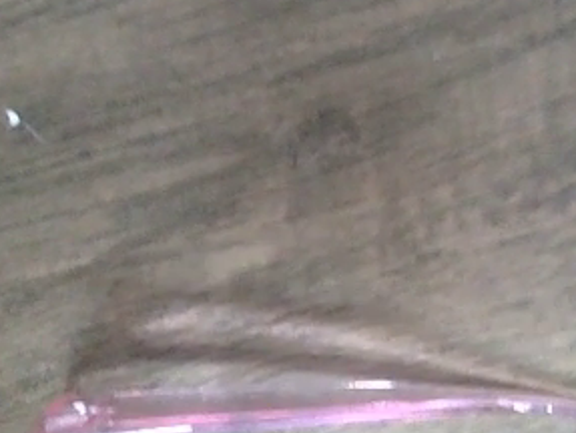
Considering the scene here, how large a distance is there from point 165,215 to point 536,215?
0.227ft

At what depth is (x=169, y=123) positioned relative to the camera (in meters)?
0.150

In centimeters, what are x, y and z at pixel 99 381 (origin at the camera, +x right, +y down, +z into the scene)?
(-3.7, 3.3, 15.6)

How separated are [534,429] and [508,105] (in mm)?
61

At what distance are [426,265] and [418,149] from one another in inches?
0.85

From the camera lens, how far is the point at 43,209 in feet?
0.506

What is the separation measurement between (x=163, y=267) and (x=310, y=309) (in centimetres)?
2.9

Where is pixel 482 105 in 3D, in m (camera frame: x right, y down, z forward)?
(0.035, -0.020, 0.142)

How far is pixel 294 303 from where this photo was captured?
149mm

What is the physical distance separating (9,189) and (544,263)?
0.103 meters

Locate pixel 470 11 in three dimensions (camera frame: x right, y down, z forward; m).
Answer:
(0.033, -0.036, 0.141)

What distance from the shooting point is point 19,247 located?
0.510 ft

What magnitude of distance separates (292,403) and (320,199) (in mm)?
40

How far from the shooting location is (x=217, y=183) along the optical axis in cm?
14.9

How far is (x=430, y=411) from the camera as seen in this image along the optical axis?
0.147 metres

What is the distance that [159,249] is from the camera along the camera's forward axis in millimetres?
152

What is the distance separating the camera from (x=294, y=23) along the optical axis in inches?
5.72

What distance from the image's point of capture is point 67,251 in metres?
0.154
